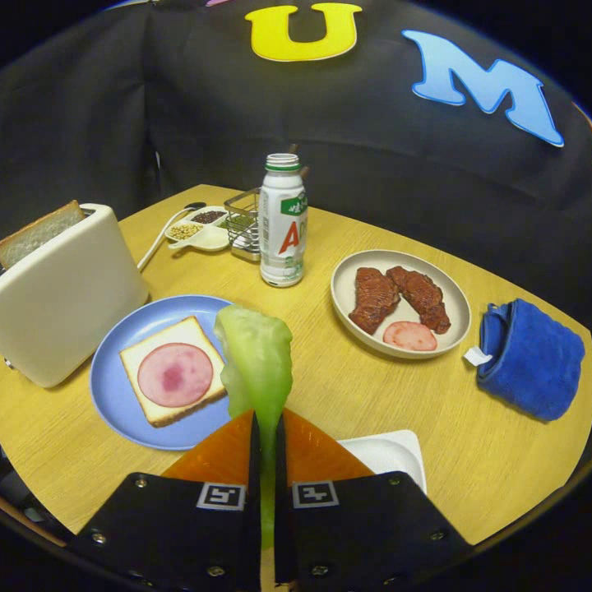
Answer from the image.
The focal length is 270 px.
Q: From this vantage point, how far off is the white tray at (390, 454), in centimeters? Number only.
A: 19.6
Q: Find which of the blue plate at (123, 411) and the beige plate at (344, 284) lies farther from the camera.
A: beige plate
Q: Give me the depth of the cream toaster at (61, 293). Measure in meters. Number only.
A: 0.228
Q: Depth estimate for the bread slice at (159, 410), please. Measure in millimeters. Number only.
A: 223
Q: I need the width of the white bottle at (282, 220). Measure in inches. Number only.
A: 2.3
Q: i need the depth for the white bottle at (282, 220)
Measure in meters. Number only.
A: 0.304
